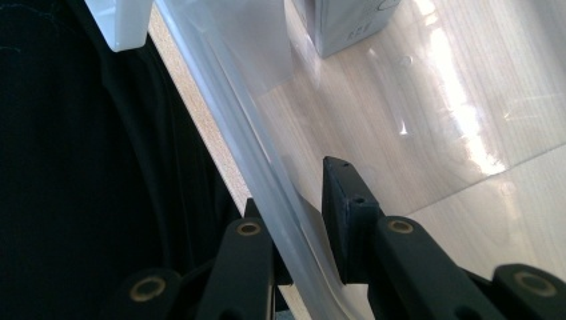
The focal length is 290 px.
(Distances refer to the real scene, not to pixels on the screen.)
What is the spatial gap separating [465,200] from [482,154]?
2.5 centimetres

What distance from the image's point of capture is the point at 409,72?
0.146 m

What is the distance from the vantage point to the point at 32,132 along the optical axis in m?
0.133

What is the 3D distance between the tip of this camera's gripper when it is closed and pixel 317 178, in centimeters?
4.2

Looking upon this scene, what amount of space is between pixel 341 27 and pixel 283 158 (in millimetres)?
69

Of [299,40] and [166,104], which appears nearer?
[299,40]

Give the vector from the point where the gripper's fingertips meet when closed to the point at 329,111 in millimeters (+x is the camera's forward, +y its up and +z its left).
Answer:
(38, 32, -15)

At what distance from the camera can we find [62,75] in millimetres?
148

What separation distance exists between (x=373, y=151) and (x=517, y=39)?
8.7 centimetres

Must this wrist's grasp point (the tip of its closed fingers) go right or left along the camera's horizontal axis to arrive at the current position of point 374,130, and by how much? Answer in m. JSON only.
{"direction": "right", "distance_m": 0.039}

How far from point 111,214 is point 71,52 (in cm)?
8.9

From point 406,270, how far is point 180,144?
0.528 ft

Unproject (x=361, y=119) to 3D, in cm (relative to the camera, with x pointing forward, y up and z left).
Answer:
(14.9, 2.1, -4.0)

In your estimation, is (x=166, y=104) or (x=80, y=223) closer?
(x=80, y=223)

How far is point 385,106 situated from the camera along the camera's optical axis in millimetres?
148

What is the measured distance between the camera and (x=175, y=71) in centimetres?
15.5

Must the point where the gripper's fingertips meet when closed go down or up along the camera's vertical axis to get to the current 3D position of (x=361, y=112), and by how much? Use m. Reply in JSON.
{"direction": "up", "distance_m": 0.031}

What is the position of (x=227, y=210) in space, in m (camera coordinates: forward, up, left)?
(0.211, -0.036, 0.040)

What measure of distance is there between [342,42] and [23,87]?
0.150 meters

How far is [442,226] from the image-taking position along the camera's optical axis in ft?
0.497

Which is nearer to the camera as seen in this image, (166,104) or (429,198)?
(429,198)

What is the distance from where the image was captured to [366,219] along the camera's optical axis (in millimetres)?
67

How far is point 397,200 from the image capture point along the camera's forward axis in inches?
5.97

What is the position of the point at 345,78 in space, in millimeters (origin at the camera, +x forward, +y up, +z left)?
(148, 42, -32)

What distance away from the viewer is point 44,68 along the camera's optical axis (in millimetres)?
144
